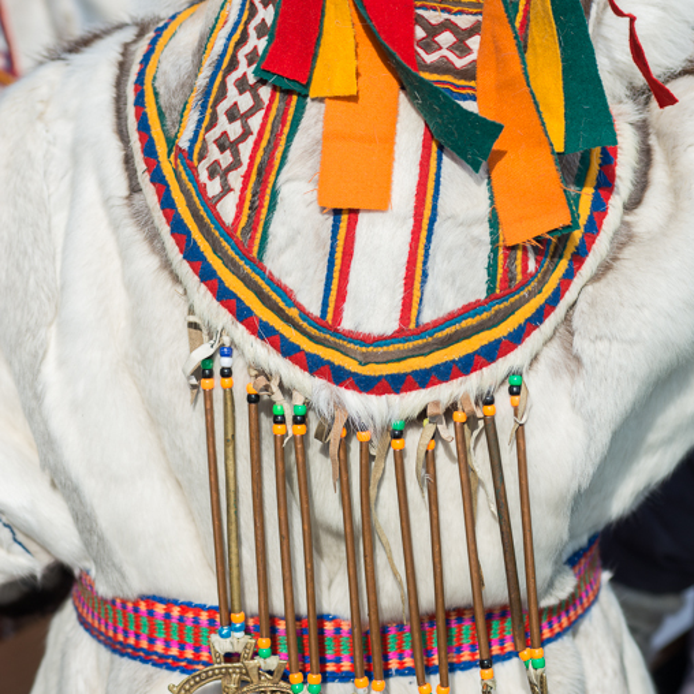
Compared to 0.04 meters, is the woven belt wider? Yes.
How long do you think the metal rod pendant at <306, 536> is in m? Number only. 0.21
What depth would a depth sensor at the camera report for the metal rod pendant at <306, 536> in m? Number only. 1.17
